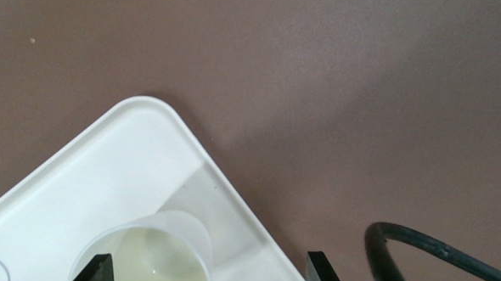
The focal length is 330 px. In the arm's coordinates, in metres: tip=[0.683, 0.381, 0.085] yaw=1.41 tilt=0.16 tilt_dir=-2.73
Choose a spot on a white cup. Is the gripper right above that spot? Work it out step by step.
White cup: at (162, 250)
Where the gripper would land: (225, 219)
Offset right in the picture ≈ -0.047 m
Offset up in the picture ≈ -0.023 m
Picture right, in the arm's axes = (cos(yaw), sin(yaw)) = (cos(1.41), sin(1.41)) = (0.160, 0.987)
Picture up, in the arm's axes = (-sin(yaw), cos(yaw)) = (-0.987, 0.160)
Move = offset right × picture right + offset up × picture up = -0.047 × (0.160, 0.987) + (-0.023) × (-0.987, 0.160) = (0.015, -0.050) m
New position = tip + move = (0.683, 0.381) + (0.015, -0.050) = (0.698, 0.331) m
Distance to move = √(0.015² + (-0.050)²) = 0.052 m
Lined up (within 0.02 m)? 0.052 ≥ 0.02, so no
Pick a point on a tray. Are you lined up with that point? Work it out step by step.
Tray: at (137, 164)
Where the gripper would land: (225, 219)
Offset right in the picture ≈ -0.067 m
Offset up in the picture ≈ 0.042 m
Picture right, in the arm's axes = (cos(yaw), sin(yaw)) = (cos(1.41), sin(1.41)) = (0.160, 0.987)
Picture up, in the arm's axes = (-sin(yaw), cos(yaw)) = (-0.987, 0.160)
Move = offset right × picture right + offset up × picture up = -0.067 × (0.160, 0.987) + 0.042 × (-0.987, 0.160) = (-0.052, -0.059) m
New position = tip + move = (0.683, 0.381) + (-0.052, -0.059) = (0.631, 0.322) m
Distance to move = √((-0.052)² + (-0.059)²) = 0.079 m
Lined up (within 0.02 m)? 0.079 ≥ 0.02, so no
